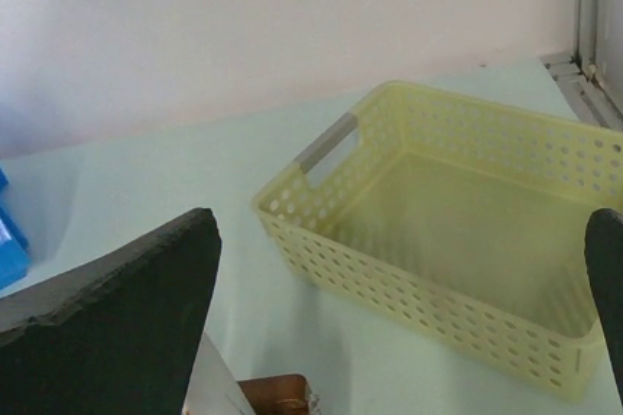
lateral offset of the white tube at x=218, y=408 from the gripper fingers in inches? Roughly is fine. Digits only. Use signs: + is right.
-3
